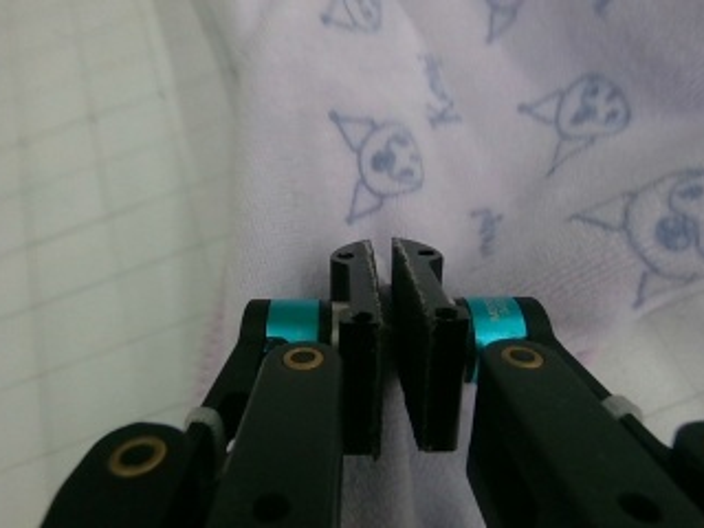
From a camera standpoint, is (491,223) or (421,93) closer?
(491,223)

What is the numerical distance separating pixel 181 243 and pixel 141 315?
0.071 feet

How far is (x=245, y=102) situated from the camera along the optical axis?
0.143 metres

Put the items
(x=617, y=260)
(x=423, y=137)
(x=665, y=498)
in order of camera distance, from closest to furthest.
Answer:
(x=665, y=498)
(x=617, y=260)
(x=423, y=137)

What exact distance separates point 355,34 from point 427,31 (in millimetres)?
24

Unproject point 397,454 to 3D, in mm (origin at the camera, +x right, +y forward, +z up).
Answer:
(8, 88, -35)

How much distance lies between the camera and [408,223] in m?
0.124

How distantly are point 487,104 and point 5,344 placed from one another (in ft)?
0.482

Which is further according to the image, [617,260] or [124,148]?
[124,148]

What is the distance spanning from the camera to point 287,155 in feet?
0.421

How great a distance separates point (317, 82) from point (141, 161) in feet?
0.189

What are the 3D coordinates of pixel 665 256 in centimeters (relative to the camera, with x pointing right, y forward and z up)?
(7.6, 11.9, 0.2)

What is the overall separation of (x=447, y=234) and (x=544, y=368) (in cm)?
5.7

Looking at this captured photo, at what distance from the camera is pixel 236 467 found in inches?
2.03

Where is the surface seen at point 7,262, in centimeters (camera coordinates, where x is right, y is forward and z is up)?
(-9.6, 12.8, 0.0)

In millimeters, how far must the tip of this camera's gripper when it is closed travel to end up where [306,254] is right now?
18

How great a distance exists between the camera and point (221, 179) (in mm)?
134

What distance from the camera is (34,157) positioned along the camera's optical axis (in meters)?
0.142

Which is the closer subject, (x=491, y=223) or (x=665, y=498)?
(x=665, y=498)

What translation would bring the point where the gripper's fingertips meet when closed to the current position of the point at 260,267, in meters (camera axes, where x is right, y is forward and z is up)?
(-0.025, -0.002, 0.006)

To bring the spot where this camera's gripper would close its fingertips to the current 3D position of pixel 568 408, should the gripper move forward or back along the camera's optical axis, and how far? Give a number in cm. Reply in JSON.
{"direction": "back", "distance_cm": 5.1}

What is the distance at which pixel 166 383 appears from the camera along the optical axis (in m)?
0.111

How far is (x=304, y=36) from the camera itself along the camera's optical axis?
0.152m

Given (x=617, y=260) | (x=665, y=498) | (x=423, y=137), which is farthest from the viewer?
(x=423, y=137)

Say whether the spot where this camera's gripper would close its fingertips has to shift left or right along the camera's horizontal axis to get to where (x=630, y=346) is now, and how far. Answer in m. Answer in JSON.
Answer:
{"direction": "right", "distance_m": 0.053}

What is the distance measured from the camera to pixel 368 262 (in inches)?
3.76

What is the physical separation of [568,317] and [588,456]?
0.052 meters
